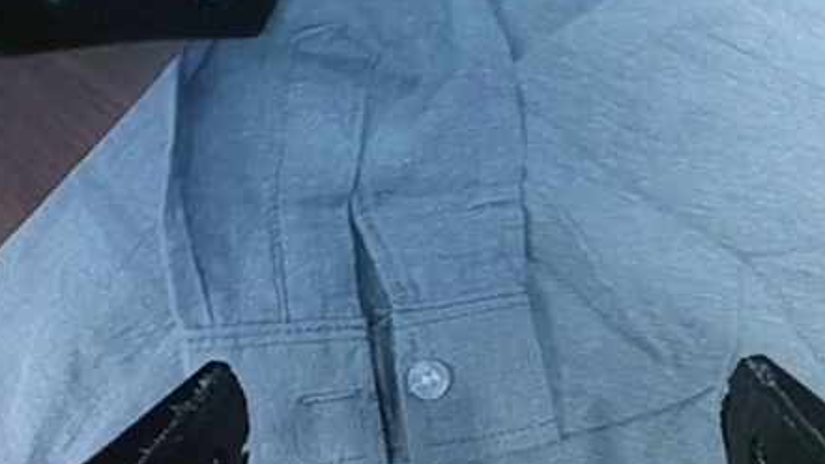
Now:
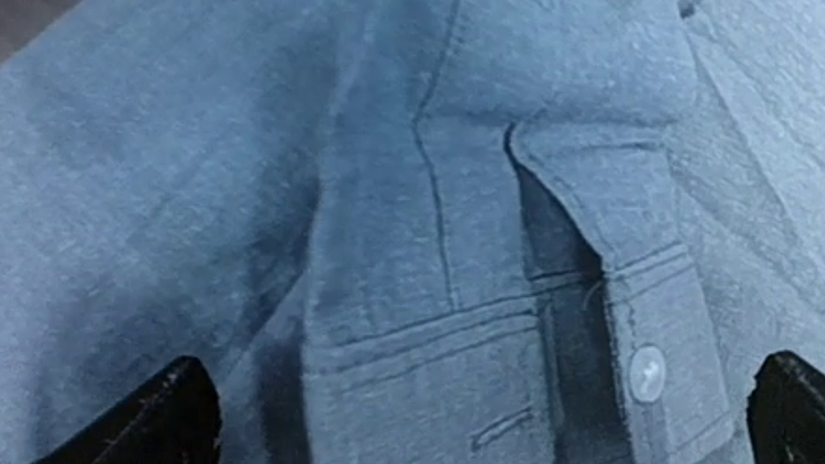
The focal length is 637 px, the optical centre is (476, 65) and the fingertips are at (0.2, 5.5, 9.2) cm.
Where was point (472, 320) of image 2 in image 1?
[297, 328]
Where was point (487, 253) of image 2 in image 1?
[317, 288]
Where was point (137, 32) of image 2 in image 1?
[138, 146]
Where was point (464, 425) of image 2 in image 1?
[286, 388]
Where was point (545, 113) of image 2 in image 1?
[361, 192]
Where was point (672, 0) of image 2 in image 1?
[477, 78]
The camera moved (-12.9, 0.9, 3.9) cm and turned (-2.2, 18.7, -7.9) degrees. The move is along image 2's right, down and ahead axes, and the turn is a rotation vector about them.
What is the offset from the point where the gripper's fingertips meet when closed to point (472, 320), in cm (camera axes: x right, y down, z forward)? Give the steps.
Same point in image 1: (297, 328)
Lens distortion: too large to triangulate
Depth ≈ 12.2 cm
Right of the camera ≈ -0.1 cm
Down from the camera ≈ 5.2 cm
From the fingertips = (right, down, depth) - fingertips = (-0.1, 5.2, 12.2) - (0.2, 5.5, 9.2) = (-0.3, -0.3, 3.0) cm
Would the fingertips close on that exact spot? no
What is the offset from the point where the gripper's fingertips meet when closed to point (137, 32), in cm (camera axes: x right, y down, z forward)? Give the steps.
Same point in image 1: (138, 146)
Lens distortion: too large to triangulate
Depth ≈ 14.2 cm
Right of the camera ≈ -8.4 cm
Down from the camera ≈ -0.8 cm
From the fingertips = (right, down, depth) - fingertips = (-8.4, -0.8, 14.2) - (0.2, 5.5, 9.2) = (-8.6, -6.3, 5.0) cm
Would the fingertips close on that exact spot? no
